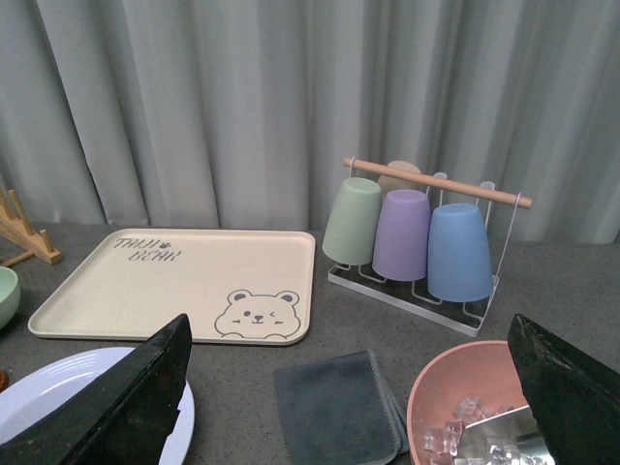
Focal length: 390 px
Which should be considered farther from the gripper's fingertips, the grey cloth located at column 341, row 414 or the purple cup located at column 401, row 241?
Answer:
The purple cup
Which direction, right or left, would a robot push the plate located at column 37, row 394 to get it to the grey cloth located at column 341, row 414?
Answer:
Right
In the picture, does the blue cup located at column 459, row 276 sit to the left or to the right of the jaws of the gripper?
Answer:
Right
